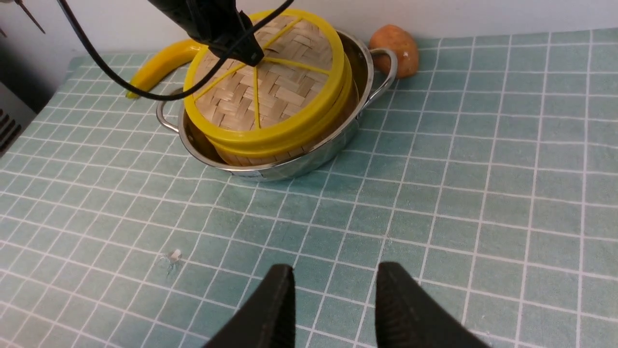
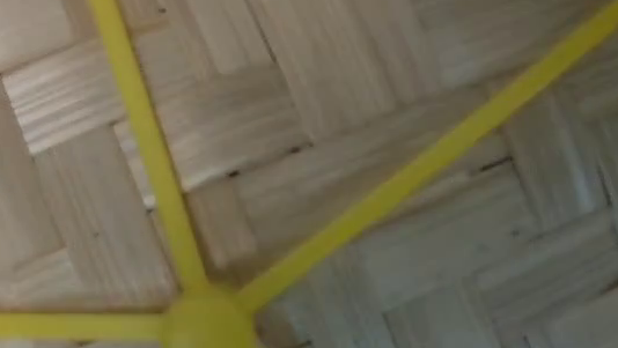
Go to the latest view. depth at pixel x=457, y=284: 16.5 centimeters
